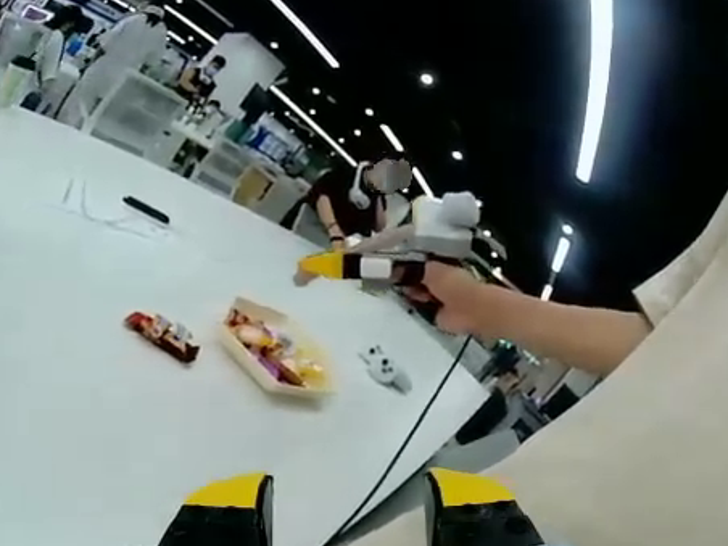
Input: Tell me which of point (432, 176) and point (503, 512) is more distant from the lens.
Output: Point (432, 176).
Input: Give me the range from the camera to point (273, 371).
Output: 424 mm.
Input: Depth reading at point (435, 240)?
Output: 409 mm.
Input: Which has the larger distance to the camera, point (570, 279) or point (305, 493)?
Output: Point (570, 279).
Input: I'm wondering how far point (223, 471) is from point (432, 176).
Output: 5477 mm.
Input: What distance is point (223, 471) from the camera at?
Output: 253 mm.
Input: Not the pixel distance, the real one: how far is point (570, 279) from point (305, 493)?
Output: 5230 mm.
